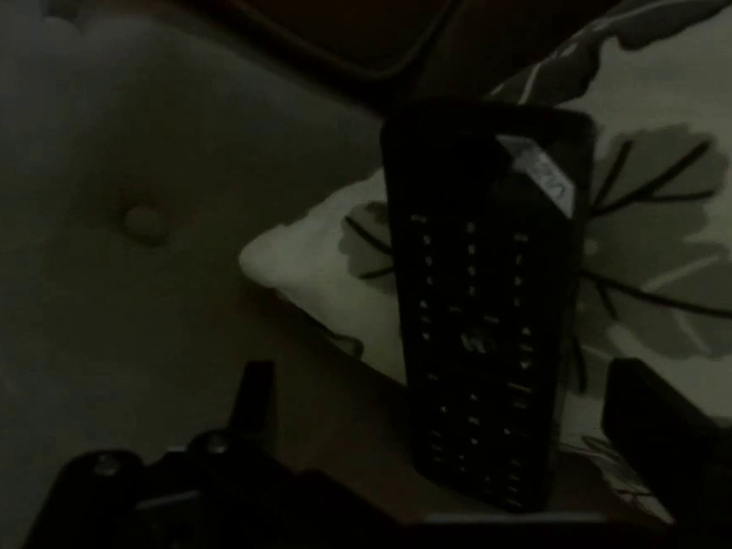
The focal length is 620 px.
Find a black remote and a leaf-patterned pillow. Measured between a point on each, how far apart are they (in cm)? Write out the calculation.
Black remote: at (489, 309), depth ≈ 19.1 cm
Leaf-patterned pillow: at (694, 251), depth ≈ 18.0 cm
Offset across the image ≈ 6.0 cm
Depth offset = 19.1 - 18.0 = 1.1 cm
Distance = √(offset across the image² + depth offset²) = √(6.0² + 1.1²) = 6.1 cm
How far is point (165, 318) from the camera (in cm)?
25.7
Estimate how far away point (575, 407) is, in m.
0.235
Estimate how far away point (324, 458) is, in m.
0.255
